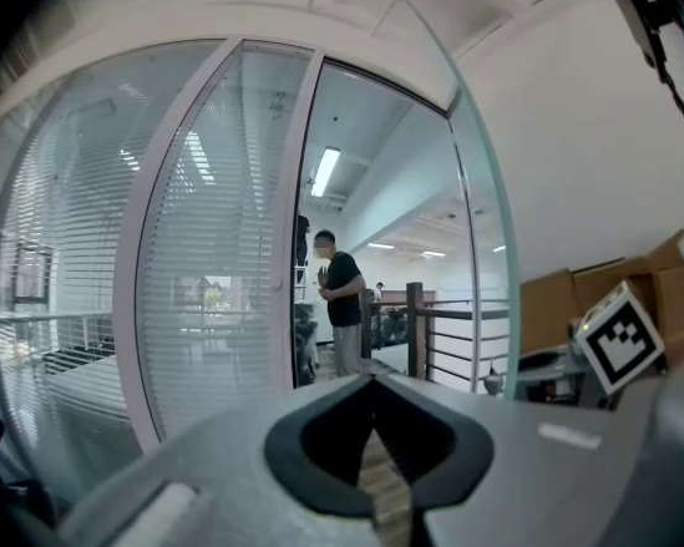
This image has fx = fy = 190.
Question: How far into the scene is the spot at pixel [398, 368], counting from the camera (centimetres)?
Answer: 248.3 centimetres.

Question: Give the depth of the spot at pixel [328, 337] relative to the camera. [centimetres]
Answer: 372.9 centimetres.

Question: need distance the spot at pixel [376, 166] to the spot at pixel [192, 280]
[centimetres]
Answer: 323.6 centimetres.

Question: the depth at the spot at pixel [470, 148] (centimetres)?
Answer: 83.4 centimetres.

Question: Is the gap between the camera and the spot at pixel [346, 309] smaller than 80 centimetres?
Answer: No.

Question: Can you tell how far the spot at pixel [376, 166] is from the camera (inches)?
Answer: 114.1 inches.

